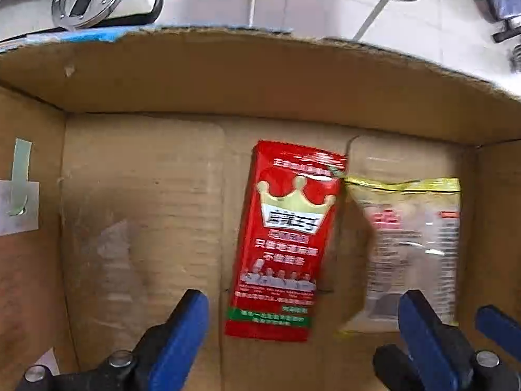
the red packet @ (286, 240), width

5.5 centimetres

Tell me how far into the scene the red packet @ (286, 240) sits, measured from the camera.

20.4 centimetres

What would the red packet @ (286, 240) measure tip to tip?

13.3 centimetres

